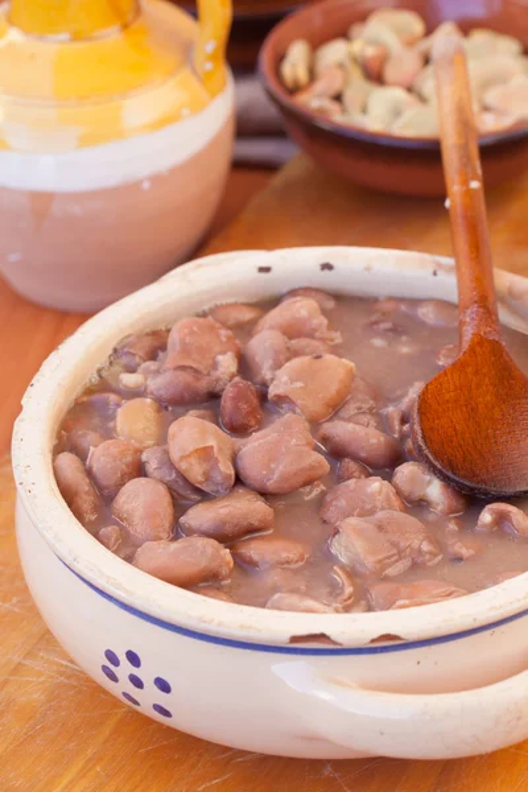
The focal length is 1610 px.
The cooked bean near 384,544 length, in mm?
I'd put the cooked bean near 384,544 at 29 mm.
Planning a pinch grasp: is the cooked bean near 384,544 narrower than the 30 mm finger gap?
yes
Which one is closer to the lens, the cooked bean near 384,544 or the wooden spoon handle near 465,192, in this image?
The nearer one is the cooked bean.
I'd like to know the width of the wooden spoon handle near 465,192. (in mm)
Close to 11 mm.
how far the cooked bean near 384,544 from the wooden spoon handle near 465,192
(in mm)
Close to 141 mm.
